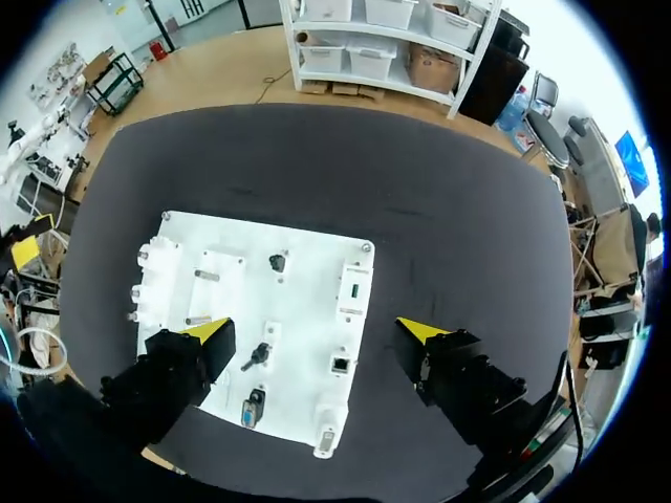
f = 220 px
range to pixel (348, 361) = 0.20 metres
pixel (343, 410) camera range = 0.17 metres
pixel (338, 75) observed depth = 1.06 metres
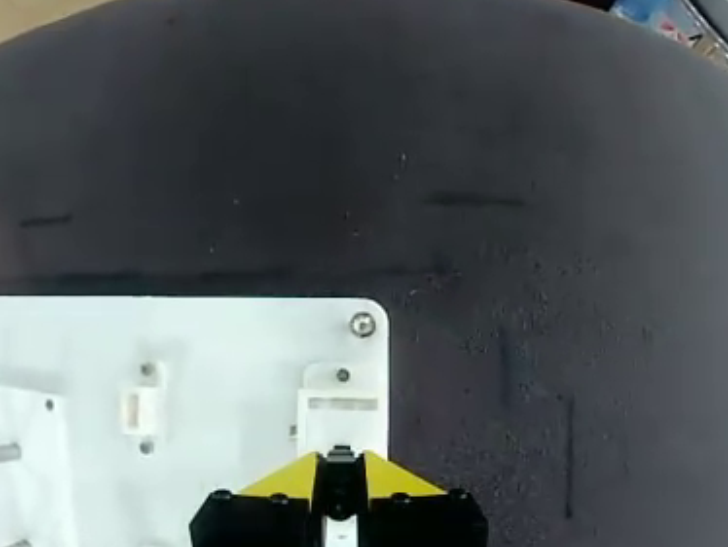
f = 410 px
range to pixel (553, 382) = 0.16 metres
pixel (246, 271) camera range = 0.16 metres
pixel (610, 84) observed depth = 0.20 metres
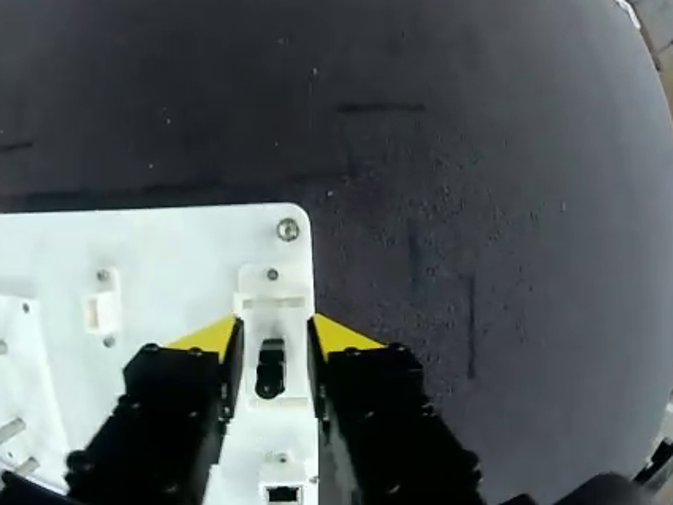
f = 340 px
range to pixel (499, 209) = 0.17 metres
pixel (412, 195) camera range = 0.16 metres
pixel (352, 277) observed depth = 0.15 metres
